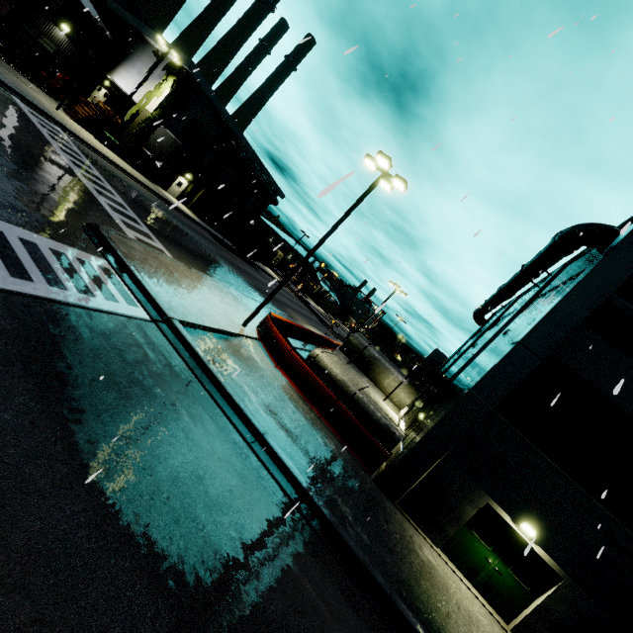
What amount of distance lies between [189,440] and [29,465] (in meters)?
2.79

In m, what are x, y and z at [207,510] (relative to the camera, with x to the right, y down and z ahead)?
(-1.86, 3.31, 5.39)

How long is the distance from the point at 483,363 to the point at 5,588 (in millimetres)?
16833

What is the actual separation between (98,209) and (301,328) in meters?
13.1

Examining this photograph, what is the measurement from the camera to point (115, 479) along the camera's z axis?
461 centimetres

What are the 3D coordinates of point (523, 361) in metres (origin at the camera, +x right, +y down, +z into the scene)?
(7.56, 1.64, 11.55)

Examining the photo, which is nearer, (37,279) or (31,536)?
(31,536)

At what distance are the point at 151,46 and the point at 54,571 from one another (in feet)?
137

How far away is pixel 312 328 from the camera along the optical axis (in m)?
36.3

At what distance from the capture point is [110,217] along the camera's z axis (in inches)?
557

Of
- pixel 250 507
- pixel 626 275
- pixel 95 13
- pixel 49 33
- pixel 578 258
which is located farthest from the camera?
pixel 95 13

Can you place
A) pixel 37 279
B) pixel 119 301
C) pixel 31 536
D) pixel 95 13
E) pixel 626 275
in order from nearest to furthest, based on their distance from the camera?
pixel 31 536 < pixel 37 279 < pixel 119 301 < pixel 626 275 < pixel 95 13

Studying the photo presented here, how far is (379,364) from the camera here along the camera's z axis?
2042cm

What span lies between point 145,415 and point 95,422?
103 cm

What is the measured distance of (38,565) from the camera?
3.26 m

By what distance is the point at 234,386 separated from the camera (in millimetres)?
10523

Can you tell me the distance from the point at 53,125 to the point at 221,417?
2434cm

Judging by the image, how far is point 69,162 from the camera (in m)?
16.2

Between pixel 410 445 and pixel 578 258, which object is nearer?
pixel 410 445

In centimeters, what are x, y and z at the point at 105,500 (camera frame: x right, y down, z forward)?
(-285, 249, 427)

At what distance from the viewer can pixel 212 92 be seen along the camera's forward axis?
30.2m

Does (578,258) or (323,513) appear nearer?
(323,513)

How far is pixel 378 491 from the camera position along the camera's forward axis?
11.8 metres
